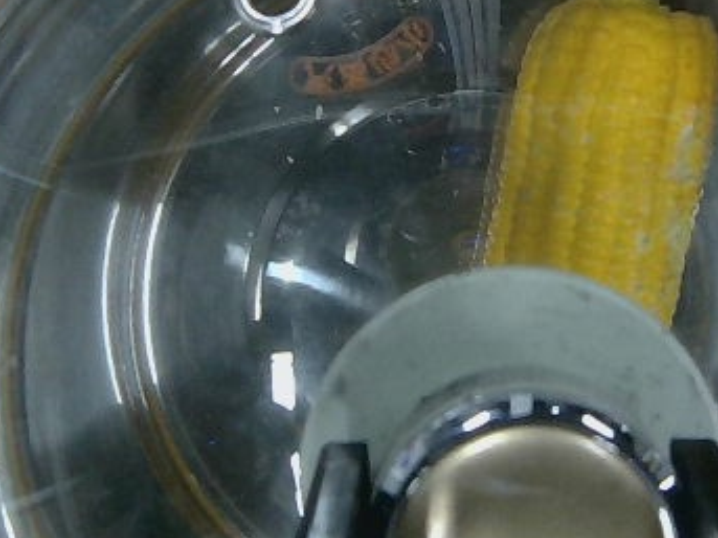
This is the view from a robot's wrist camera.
Q1. How far forward, along the gripper's axis, is the lid from the tips of the jaws (centimeters)? Round it. Number only.
A1. 6

Q2. How far vertically does the lid sit from the gripper's forward line, in the gripper's own frame (centimeters)? Round it.
A2. 8 up

Q3. Do I correct left or right to get aligned with the lid?
A3. left

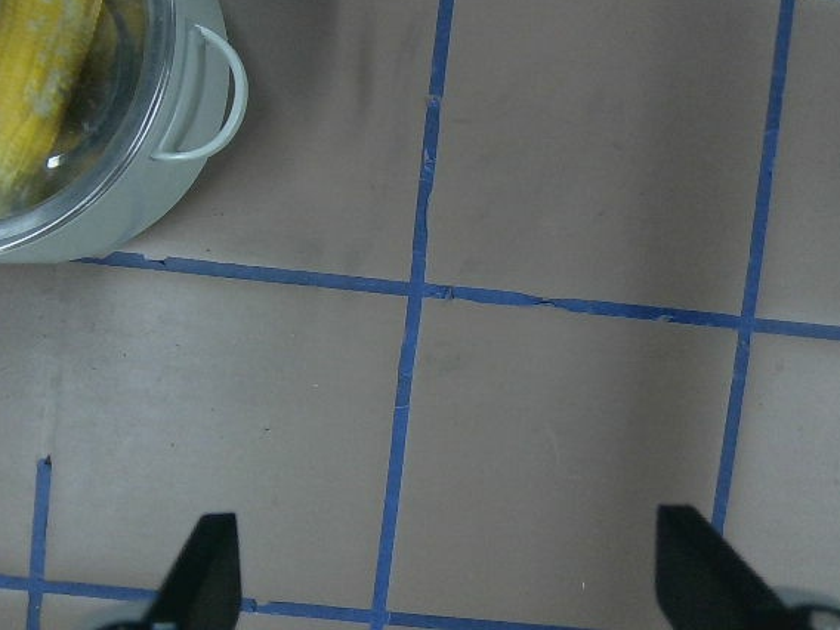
Q4. How far forward, along the gripper's axis, is the lid at x=45, y=17 from the tips of the jaws (centimeters)? Round it. Number only.
A4. 23

Q5. How far vertically does the lid at x=45, y=17 sit from the gripper's forward line, in the gripper's own frame (centimeters)? Round it.
A5. 18 up

Q6. Do I correct left or right to get aligned with the lid at x=45, y=17?
A6. left

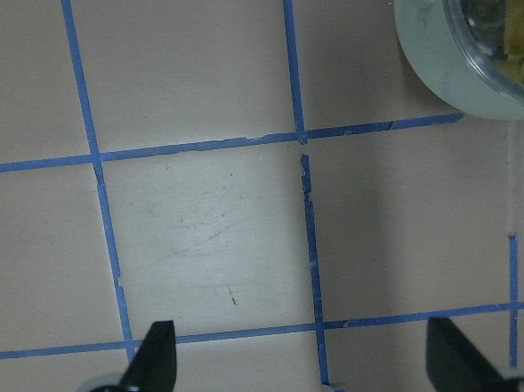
Q7. How far forward, along the gripper's axis, is the lid from the tips of the jaws (centimeters)? Round it. Number only.
A7. 26

Q8. How far vertically does the lid sit from the gripper's forward line, in the gripper's own frame (centimeters)? Round it.
A8. 20 up

Q9. Do I correct left or right to get aligned with the lid?
A9. right

